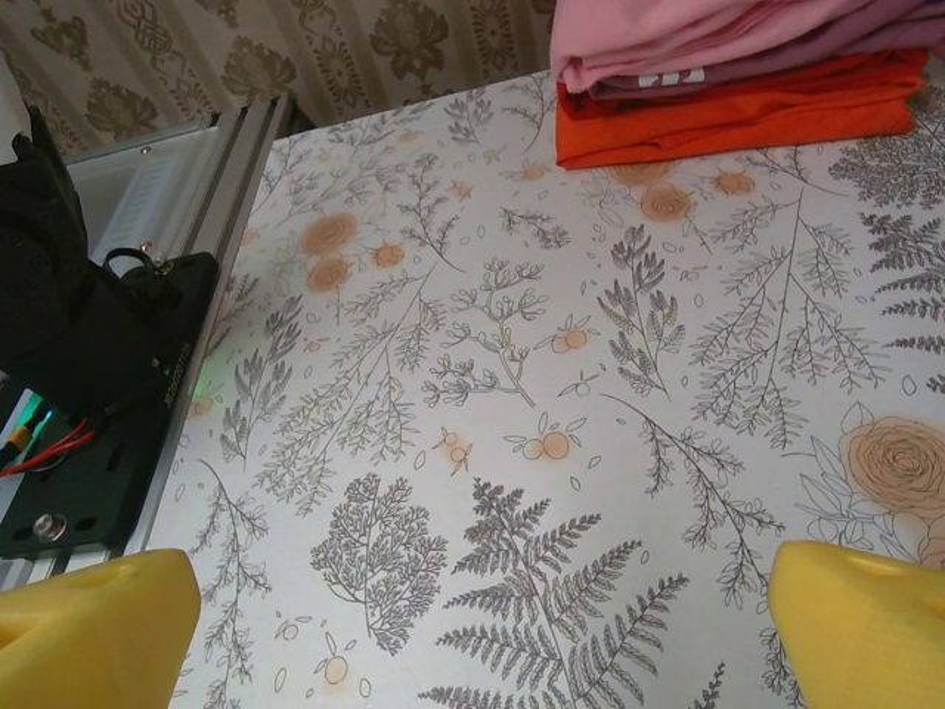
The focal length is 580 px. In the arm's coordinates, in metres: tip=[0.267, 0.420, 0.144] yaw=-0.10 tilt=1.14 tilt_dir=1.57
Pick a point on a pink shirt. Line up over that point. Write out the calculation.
Pink shirt: pixel (601, 37)
Where the gripper would land: (561, 700)
Gap right in the image ~ 0.059 m
Gap up in the image ~ 0.278 m
Image right, in the arm's axes = (cos(yaw), sin(yaw)) = (cos(-0.10), sin(-0.10)) = (0.995, -0.100)
Image up, in the arm's axes = (-sin(yaw), cos(yaw)) = (0.100, 0.995)
Move = gap right * image right + gap up * image up = 0.059 * (0.995, -0.100) + 0.278 * (0.100, 0.995) = (0.087, 0.271) m
Target = tip + move = (0.267, 0.420) + (0.087, 0.271) = (0.354, 0.691) m
Length of the move = sqrt(0.087**2 + 0.271**2) = 0.285 m
Lined up already (within 0.02 m)? 0.285 >= 0.02, so no
